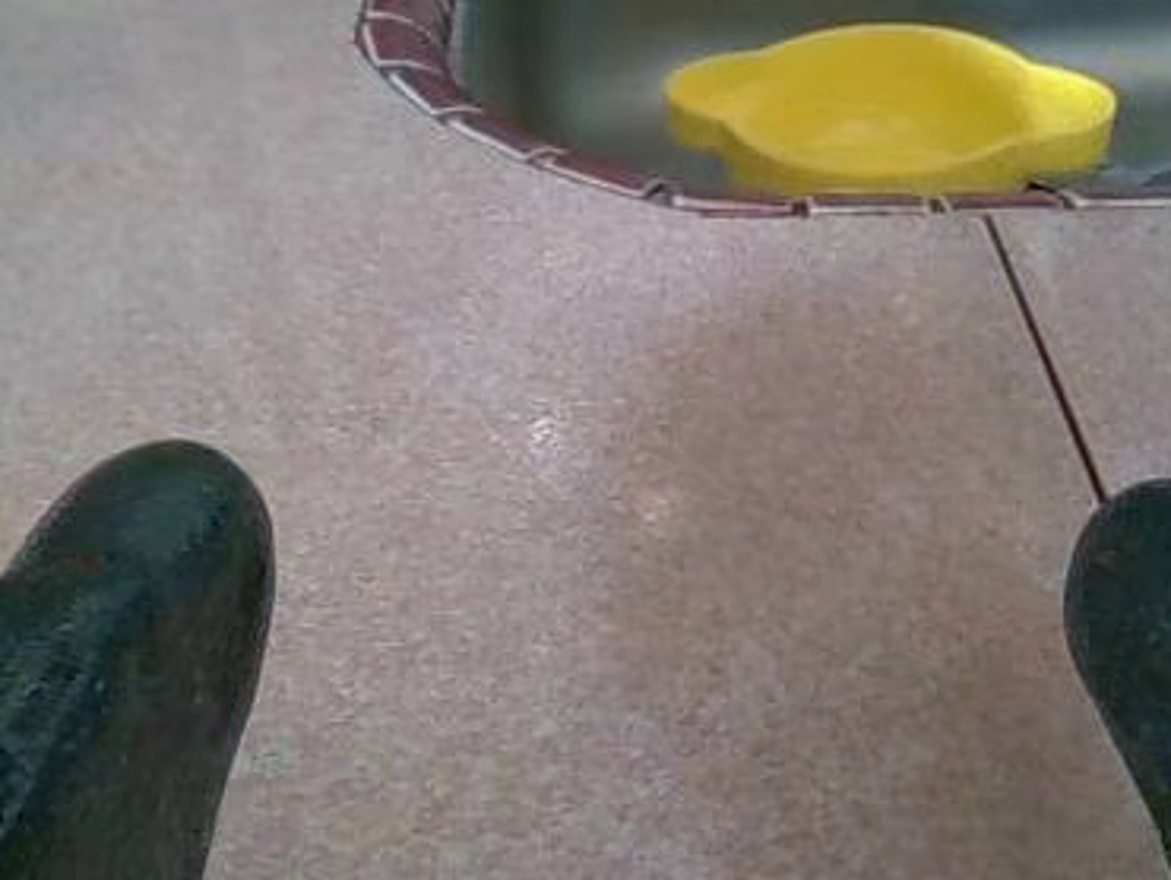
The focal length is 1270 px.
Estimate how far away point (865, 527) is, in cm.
14.6
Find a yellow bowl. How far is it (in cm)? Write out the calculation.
Pixel: (909, 109)
Edges: (669, 110), (1115, 110)
Span in the image = 1115 - 669 = 446 px
Actual span ≈ 14.0 cm
Depth = focal length · actual span / span in the image = 1270 · 14.0 / 446 = 39.9 cm
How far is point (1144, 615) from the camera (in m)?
0.091
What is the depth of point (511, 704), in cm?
12.9
